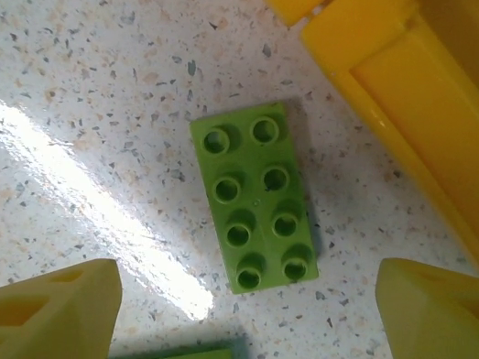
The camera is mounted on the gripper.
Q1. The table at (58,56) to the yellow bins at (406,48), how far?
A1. 11.2 cm.

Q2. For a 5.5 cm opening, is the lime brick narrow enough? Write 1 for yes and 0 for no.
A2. 1

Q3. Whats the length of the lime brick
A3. 6.3 cm.

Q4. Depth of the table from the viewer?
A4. 12.5 cm.

